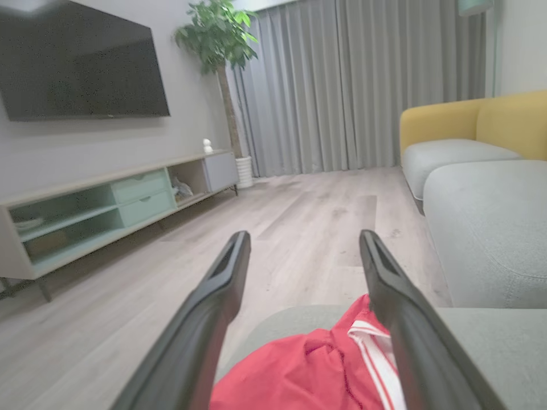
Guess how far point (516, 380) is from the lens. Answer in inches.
9.2 in from the camera.
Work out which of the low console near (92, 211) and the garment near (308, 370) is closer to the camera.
The garment is closer.
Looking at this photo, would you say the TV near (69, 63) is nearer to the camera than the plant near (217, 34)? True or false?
True.
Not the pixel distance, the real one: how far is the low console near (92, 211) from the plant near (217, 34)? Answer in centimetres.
About 203.2 cm, straight-line.
